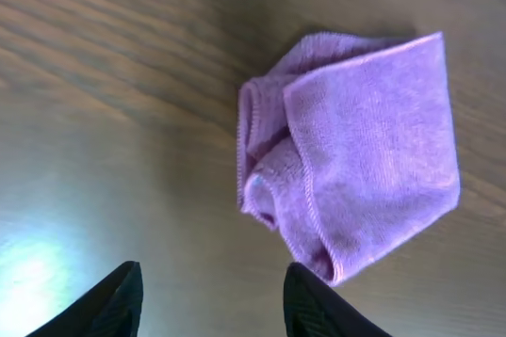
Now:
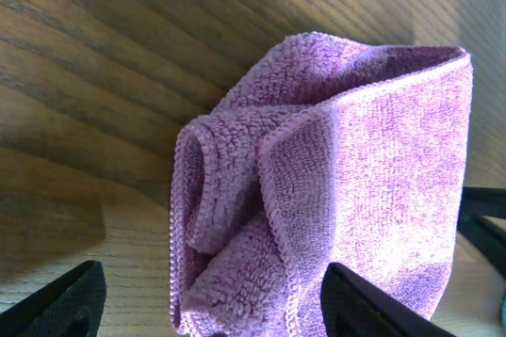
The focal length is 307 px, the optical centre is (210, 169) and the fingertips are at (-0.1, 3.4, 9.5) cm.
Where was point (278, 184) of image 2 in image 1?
[295, 113]
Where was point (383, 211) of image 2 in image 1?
[378, 139]
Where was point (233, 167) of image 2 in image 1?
[268, 102]
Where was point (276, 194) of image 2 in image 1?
[294, 118]
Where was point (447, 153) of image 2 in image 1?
[424, 101]
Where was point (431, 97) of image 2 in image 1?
[402, 62]
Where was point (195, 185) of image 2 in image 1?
[249, 113]
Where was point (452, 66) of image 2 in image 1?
[418, 42]
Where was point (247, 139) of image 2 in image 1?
[276, 88]
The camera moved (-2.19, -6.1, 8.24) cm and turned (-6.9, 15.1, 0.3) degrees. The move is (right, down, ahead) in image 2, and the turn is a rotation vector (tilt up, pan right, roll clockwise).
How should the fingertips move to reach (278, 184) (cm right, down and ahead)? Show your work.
Match in image 1: (295, 113)
Lens distortion: small
Corrected for the turn = (295, 113) rotated by (6.9, -15.1, -0.3) degrees = (213, 76)
Parallax in y = 76 - 184 = -108 px
Pixels from centre = 76 - 169 = -93 px
Depth = (focal length · move down - pixels from centre · move ahead) / parallax = (307 · (-6.1) - (-93) · 8.24) / (-108) = (-1872.7 - (-766.32)) / (-108) = -1106.38 / (-108) = 10.2 cm
Right of the camera = (x - centre x) · depth / focal length = (278 - 210) · 10.2 / 307 = 2.3 cm
Down from the camera = (y - centre y) · depth / focal length = (184 - 169) · 10.2 / 307 = 0.5 cm
From the fingertips = (right, down, depth) - fingertips = (2.3, 0.5, 10.2) - (-0.1, 3.4, 9.5) = (2.4, -2.9, 0.7) cm
If I closed now, would that point be between the fingertips? no
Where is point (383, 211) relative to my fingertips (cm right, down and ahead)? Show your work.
Match in image 1: (378, 139)
Lens distortion: small
Corrected for the turn = (378, 139) rotated by (6.9, -15.1, -0.3) degrees = (286, 105)
Parallax in y = 105 - 211 = -106 px
Pixels from centre = 105 - 169 = -64 px
Depth = (focal length · move down - pixels from centre · move ahead) / parallax = (307 · (-6.1) - (-64) · 8.24) / (-106) = (-1872.7 - (-527.36)) / (-106) = -1345.34 / (-106) = 12.7 cm
Right of the camera = (x - centre x) · depth / focal length = (383 - 210) · 12.7 / 307 = 7.2 cm
Down from the camera = (y - centre y) · depth / focal length = (211 - 169) · 12.7 / 307 = 1.7 cm
From the fingertips = (right, down, depth) - fingertips = (7.2, 1.7, 12.7) - (-0.1, 3.4, 9.5) = (7.3, -1.7, 3.2) cm
If I closed now, would that point be between the fingertips? no
